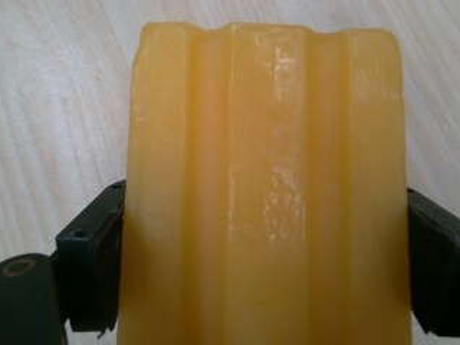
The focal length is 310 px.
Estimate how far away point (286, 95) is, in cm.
7.5
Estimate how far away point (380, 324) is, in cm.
7.0
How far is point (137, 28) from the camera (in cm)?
11.4
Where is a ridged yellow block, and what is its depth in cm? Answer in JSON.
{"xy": [265, 259], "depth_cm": 7.0}
